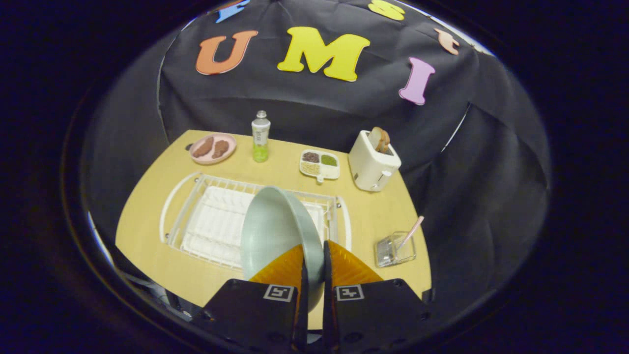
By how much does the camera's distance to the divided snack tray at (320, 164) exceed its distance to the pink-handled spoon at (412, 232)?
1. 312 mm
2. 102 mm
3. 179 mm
1

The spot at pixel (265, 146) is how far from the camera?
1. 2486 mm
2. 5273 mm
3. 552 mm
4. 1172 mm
3

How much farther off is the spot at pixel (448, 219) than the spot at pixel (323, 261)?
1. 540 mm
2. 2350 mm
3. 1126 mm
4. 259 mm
1

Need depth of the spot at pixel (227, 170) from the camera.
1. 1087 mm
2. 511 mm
2

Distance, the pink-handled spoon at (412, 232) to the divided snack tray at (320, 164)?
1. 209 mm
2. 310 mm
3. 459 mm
3

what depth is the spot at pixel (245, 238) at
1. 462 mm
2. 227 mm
2

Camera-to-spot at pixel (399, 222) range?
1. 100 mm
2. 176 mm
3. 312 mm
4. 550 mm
4

